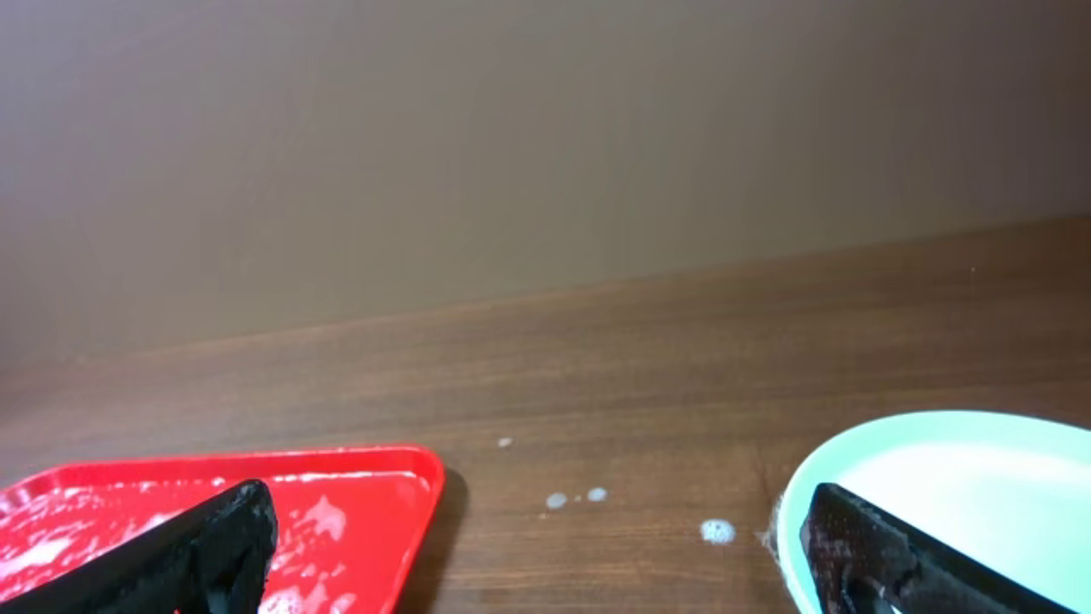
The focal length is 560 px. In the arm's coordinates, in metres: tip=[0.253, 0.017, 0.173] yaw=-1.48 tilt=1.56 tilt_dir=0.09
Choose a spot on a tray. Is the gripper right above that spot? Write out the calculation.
Tray: at (353, 493)
Going straight down, the gripper lands: below the image
Offset right in the image ≈ -0.171 m
Offset up in the image ≈ 0.219 m
Image right, in the arm's axes = (cos(yaw), sin(yaw)) = (cos(-1.48), sin(-1.48)) = (0.091, -0.996)
Image up, in the arm's axes = (-sin(yaw), cos(yaw)) = (0.996, 0.091)
Move = offset right × image right + offset up × image up = -0.171 × (0.091, -0.996) + 0.219 × (0.996, 0.091) = (0.203, 0.190) m
Target = tip + move = (0.253, 0.017) + (0.203, 0.190) = (0.456, 0.207) m
Distance to move = √(0.203² + 0.190²) = 0.278 m
Lined up (within 0.02 m)? 0.278 ≥ 0.02, so no
